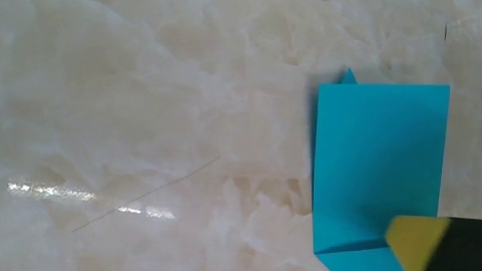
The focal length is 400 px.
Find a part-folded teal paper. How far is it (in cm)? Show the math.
Pixel: (380, 132)
Opposite edges: (312, 195), (437, 206)
Apparent span = √((437 - 312)² + (206 - 195)²) = 125 px
Actual span ≈ 7.6 cm
Depth = focal length × actual span / apparent span = 400 × 7.6 / 125 = 24.3 cm
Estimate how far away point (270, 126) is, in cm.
21.3
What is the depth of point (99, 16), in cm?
16.5
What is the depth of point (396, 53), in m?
0.266
